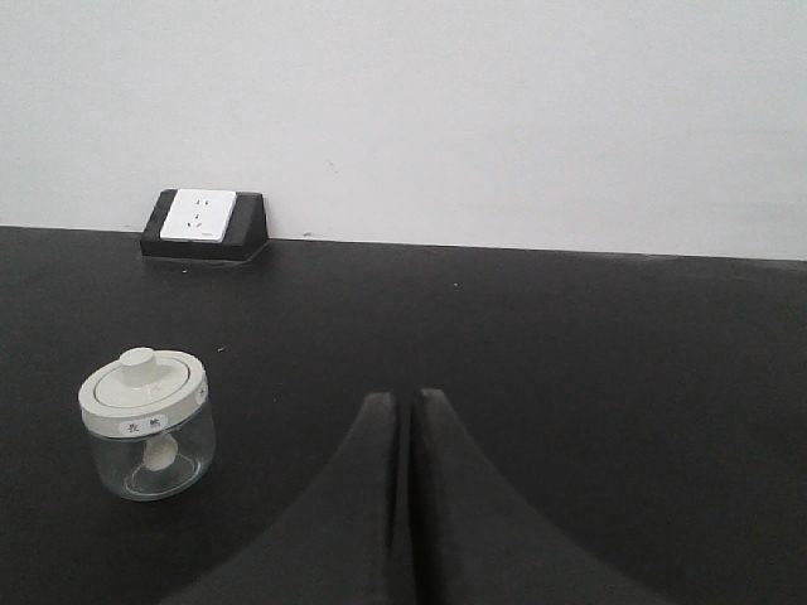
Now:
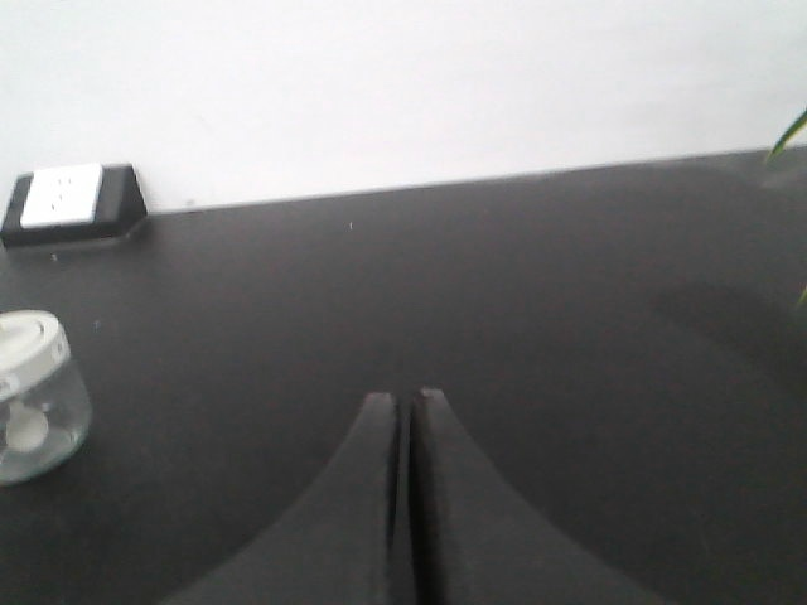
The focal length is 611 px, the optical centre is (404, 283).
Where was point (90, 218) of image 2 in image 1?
[219, 239]
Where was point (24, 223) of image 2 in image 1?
[162, 236]
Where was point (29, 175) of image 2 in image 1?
[172, 192]
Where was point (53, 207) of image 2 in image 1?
[189, 224]
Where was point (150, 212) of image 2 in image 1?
[271, 238]
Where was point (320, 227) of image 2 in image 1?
[425, 280]
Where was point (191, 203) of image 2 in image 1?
[308, 235]
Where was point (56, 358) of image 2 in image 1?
[198, 401]
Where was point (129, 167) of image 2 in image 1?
[259, 196]
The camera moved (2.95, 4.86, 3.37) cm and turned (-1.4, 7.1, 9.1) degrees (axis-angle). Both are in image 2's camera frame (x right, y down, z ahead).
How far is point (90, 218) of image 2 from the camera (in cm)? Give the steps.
In image 1: (219, 239)
Lens distortion: small
Without the rotation = (219, 239) rotated by (1.4, -7.1, -9.1) degrees = (126, 259)
Shift in y = 259 - 218 = 41 px
Pixels from centre = 259 - 283 = -24 px
Depth = (focal length · move down - pixels from centre · move ahead) / shift = (611 · 4.86 - (-24) · 3.37) / 41 = (2969.46 - (-80.88)) / 41 = 3050.34 / 41 = 74.4 cm
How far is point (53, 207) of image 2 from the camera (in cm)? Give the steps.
In image 1: (189, 224)
Lens distortion: small
Without the rotation = (189, 224) rotated by (1.4, -7.1, -9.1) degrees = (91, 248)
Shift in y = 248 - 207 = 41 px
Pixels from centre = 248 - 283 = -35 px
Depth = (focal length · move down - pixels from centre · move ahead) / shift = (611 · 4.86 - (-35) · 3.37) / 41 = (2969.46 - (-117.95)) / 41 = 3087.41 / 41 = 75.3 cm
